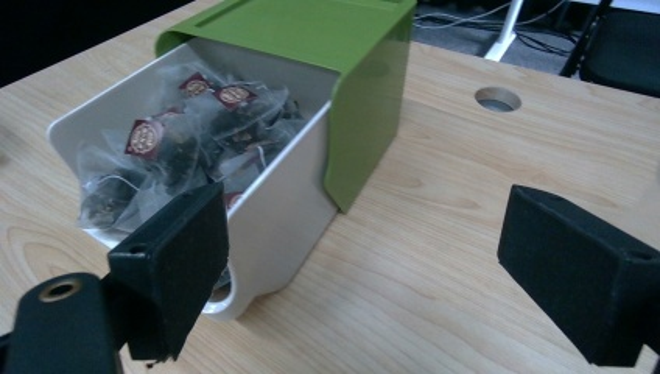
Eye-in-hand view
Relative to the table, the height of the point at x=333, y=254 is 0.0 cm.
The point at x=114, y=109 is 10.3 cm above the table.
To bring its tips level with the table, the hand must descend 13.8 cm.
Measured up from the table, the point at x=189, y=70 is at 10.6 cm.
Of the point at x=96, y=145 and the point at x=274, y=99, the point at x=96, y=145 is lower.
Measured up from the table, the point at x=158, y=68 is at 11.2 cm.
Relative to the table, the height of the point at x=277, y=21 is 12.5 cm.
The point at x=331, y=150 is 8.8 cm above the table.
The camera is 22.7 cm above the table.
